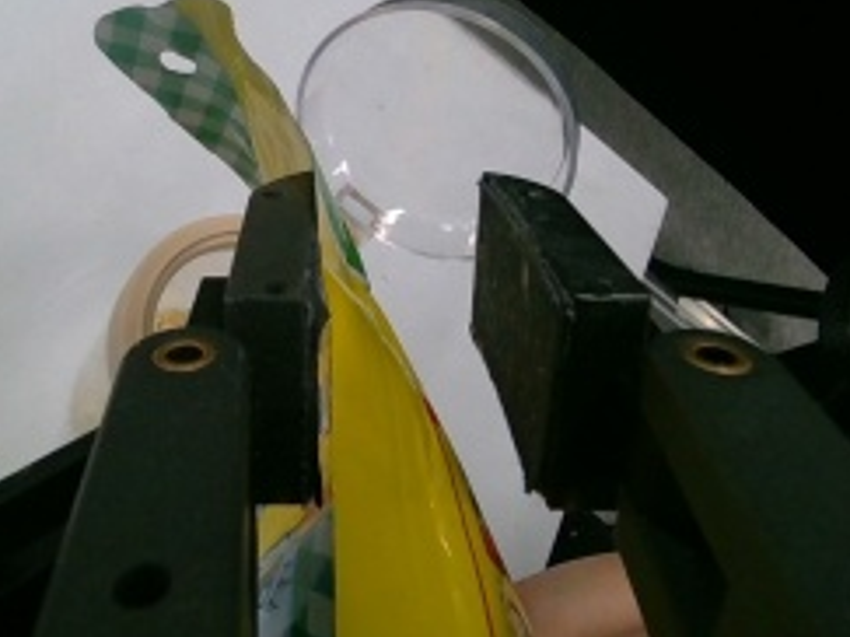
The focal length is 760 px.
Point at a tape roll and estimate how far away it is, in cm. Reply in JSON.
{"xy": [187, 257], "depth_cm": 22.5}
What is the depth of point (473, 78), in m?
0.20
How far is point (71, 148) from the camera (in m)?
0.32
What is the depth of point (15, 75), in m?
0.33
